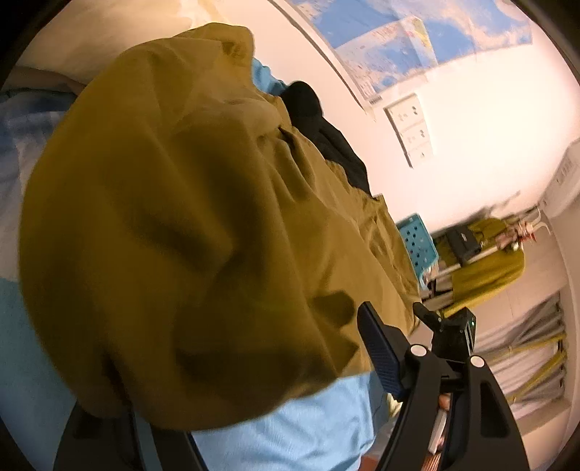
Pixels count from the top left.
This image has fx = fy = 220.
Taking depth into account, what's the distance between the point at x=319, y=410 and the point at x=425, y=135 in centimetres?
64.4 cm

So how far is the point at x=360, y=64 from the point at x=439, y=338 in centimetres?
47.5 cm

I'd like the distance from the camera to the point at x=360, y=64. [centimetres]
30.0 cm

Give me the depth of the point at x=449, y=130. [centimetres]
45.0 cm

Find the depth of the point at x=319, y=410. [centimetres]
15.3 cm

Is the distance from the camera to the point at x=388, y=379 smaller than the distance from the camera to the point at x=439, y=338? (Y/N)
Y

